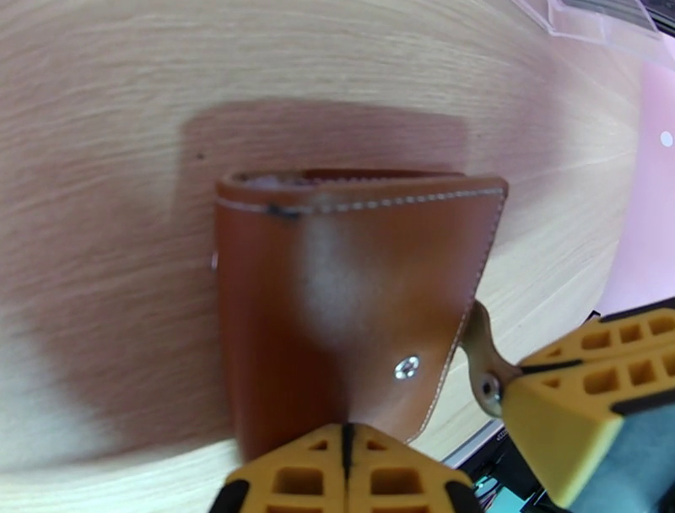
(1) For this image, determine the depth of the spot at pixel (580, 101).
Solution: 146 millimetres
(2) Tell me the distance from the camera to the spot at pixel (381, 290).
Solution: 74 millimetres
(3) Let me know the depth of the spot at pixel (370, 439).
Solution: 80 millimetres
(4) Is the spot at pixel (192, 202) more distant from the camera than 100 millimetres?
Solution: No
